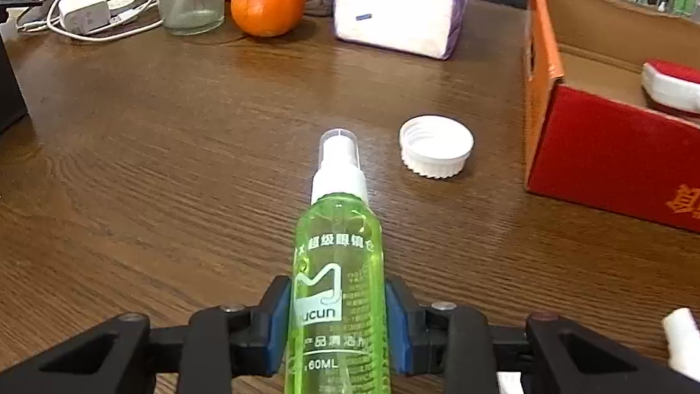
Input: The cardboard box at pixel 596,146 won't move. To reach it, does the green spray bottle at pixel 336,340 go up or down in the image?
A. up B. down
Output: A
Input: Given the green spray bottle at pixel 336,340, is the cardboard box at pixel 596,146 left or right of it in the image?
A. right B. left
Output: A
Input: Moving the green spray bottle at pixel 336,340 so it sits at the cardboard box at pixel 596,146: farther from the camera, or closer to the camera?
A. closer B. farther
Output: B
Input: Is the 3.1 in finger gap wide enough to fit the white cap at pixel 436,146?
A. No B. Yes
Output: B
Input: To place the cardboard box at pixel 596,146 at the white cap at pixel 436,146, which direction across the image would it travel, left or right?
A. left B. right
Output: A
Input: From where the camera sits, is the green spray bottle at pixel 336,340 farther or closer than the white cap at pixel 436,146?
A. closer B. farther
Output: A
